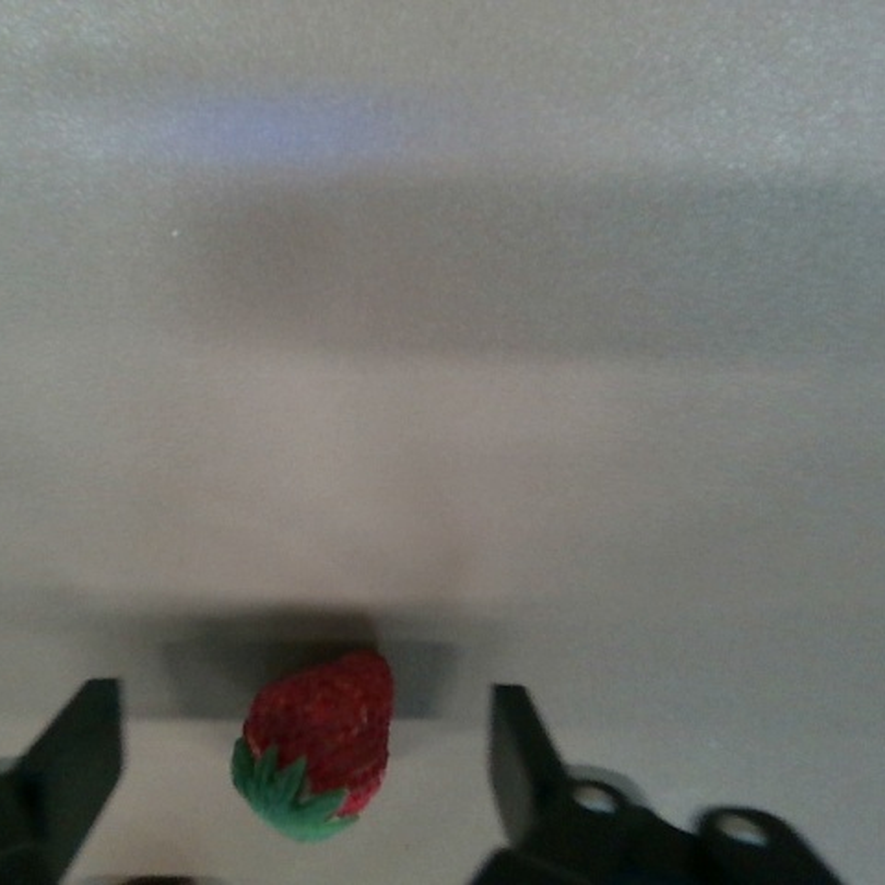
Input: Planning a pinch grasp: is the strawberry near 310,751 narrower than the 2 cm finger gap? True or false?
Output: False
